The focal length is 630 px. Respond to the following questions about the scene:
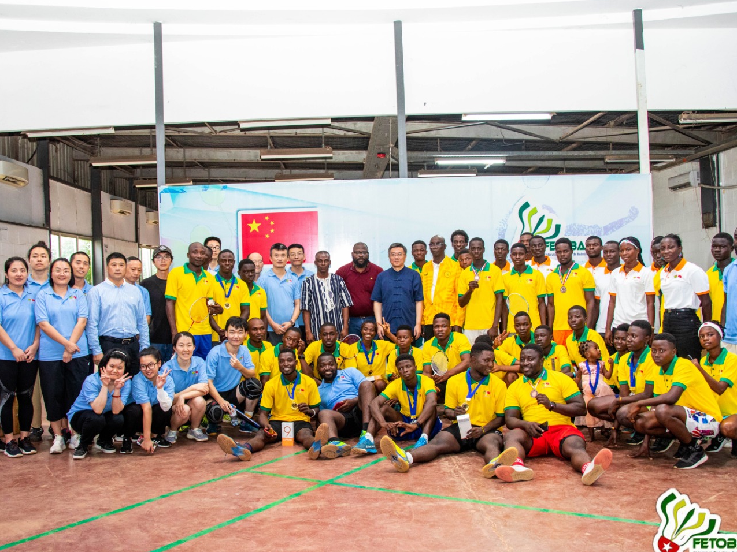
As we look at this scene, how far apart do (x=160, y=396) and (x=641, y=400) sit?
425 centimetres

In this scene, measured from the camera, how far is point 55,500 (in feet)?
14.1

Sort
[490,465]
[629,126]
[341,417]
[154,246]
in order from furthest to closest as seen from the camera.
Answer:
[154,246], [629,126], [341,417], [490,465]

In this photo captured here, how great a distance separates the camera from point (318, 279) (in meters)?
7.00

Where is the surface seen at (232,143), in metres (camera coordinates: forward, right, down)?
(14.81, -3.24, -3.15)

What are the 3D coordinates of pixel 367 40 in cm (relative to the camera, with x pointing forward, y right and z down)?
(929, -2, -346)

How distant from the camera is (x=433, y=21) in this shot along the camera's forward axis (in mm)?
9284

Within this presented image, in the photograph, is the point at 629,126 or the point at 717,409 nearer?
the point at 717,409

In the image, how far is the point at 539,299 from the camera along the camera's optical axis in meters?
7.02

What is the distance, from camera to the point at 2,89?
30.1 ft

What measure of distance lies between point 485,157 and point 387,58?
5074mm

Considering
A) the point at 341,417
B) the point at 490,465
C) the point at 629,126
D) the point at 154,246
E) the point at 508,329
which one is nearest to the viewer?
the point at 490,465

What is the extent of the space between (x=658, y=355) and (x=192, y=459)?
4026 millimetres

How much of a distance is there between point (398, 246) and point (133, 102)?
487cm

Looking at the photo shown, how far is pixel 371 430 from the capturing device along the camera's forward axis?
5840 mm

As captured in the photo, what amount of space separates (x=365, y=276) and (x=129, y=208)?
1338 cm

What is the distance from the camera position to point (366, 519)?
383 cm

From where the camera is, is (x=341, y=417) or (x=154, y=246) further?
(x=154, y=246)

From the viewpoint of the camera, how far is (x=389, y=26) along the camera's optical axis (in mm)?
9299

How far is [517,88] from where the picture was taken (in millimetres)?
9284

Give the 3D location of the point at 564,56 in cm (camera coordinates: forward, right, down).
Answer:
(931, 282, -318)

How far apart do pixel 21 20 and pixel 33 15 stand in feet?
0.73
